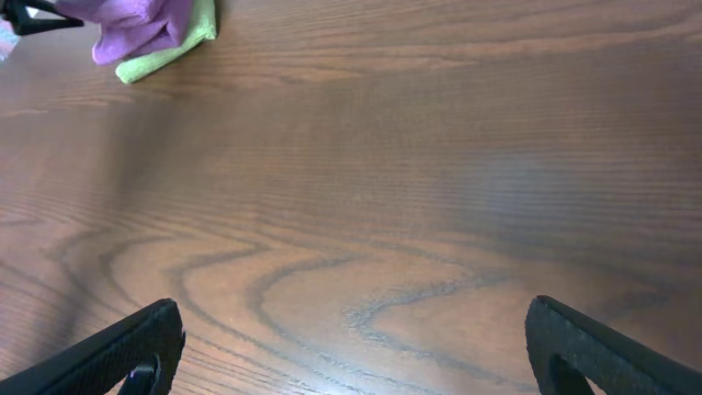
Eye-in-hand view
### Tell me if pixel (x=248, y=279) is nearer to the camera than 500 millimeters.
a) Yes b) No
a

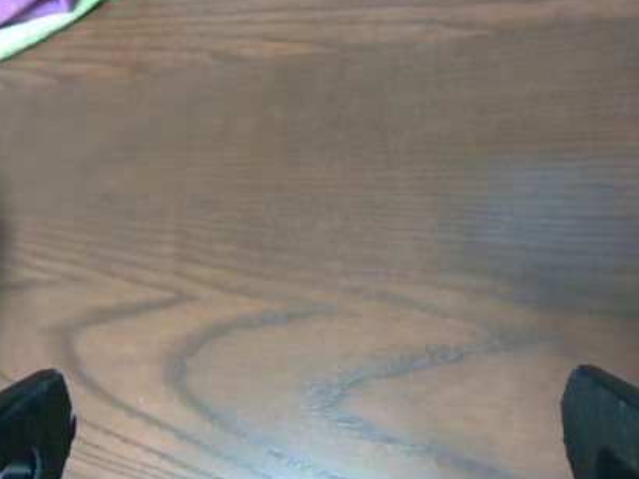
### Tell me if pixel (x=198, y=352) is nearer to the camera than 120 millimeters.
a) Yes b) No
b

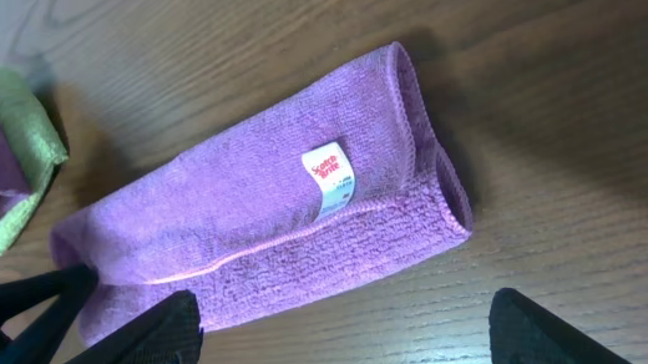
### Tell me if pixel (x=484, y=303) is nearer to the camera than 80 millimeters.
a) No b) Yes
a

